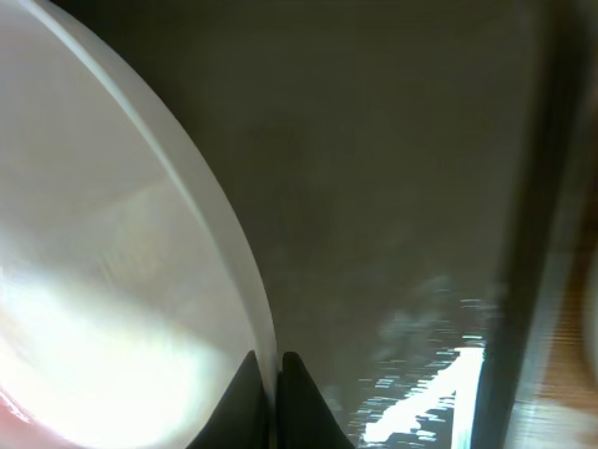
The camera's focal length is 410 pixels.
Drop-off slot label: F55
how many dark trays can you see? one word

One

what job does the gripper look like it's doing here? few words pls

handling a white round dish

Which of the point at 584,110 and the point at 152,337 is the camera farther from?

Measured from the camera, the farther of the point at 584,110 and the point at 152,337 is the point at 584,110.

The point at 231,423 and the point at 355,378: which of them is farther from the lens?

When the point at 231,423 and the point at 355,378 are compared by camera distance, the farther is the point at 355,378.

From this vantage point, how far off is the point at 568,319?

The range from the camera to the point at 568,319 is 18.3 centimeters.

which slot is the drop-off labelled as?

F55

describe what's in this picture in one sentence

A black gripper at the bottom edge is at the rim of a large white round dish, with a dark grey tray with a shiny reflection beside it and a brown surface at the right.

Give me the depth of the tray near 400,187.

The tray near 400,187 is at a depth of 16.6 centimeters.

